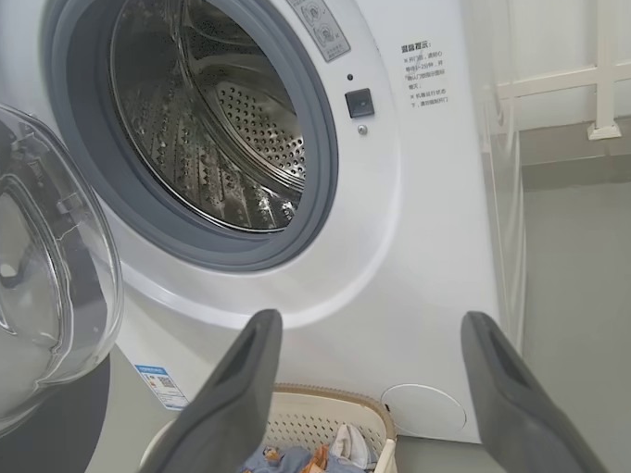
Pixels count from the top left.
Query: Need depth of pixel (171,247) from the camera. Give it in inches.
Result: 23.6
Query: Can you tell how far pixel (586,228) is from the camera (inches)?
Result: 36.7
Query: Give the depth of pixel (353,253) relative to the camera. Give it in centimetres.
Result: 49.1
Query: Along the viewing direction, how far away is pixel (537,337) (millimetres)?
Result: 712
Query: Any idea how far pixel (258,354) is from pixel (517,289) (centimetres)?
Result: 60.0
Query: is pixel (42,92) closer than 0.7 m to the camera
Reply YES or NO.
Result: YES
